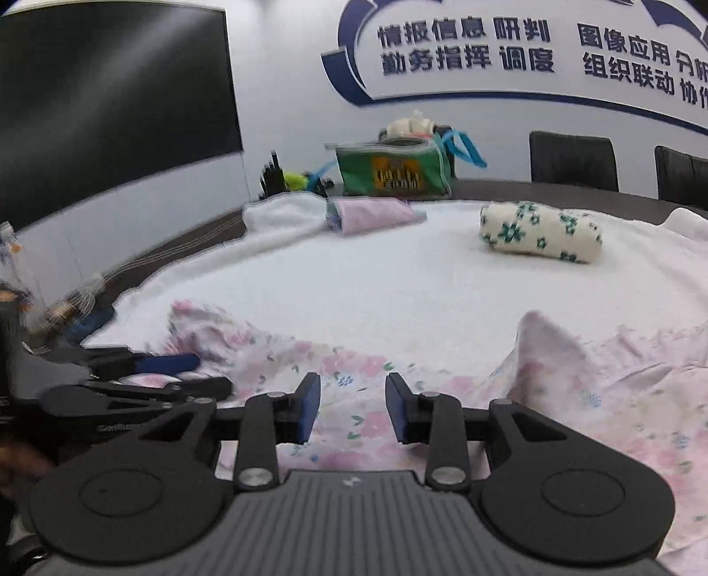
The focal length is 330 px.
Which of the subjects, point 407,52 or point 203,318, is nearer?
point 203,318

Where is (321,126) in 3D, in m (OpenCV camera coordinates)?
(-0.302, -1.572, 2.649)

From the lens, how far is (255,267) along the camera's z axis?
0.476 metres

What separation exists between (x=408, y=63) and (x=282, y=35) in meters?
1.291

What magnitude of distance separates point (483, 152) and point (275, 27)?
2287 millimetres

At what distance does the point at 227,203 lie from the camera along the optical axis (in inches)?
93.88

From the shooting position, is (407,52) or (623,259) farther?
(407,52)

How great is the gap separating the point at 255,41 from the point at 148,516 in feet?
11.125

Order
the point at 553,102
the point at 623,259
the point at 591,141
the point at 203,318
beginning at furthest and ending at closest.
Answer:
the point at 553,102 > the point at 591,141 > the point at 623,259 > the point at 203,318

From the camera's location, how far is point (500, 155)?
216.9 cm

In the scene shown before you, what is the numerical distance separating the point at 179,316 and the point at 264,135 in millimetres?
2847

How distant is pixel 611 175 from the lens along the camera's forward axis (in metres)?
1.146

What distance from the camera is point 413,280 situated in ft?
1.217

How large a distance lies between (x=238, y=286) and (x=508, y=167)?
7.980ft

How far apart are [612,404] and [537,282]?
0.190 m

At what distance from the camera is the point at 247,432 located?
7.1cm

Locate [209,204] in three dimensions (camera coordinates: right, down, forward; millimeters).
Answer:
(-1084, -727, 2227)

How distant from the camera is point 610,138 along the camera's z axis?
168.6 cm

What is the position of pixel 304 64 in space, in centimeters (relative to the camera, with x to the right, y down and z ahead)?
(-45.3, -215.0, 239.7)

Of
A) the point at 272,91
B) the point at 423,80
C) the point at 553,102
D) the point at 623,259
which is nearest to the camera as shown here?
the point at 623,259

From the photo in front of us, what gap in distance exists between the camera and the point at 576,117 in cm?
174.9

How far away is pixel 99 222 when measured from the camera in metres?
1.463

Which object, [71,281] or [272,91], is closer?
[71,281]
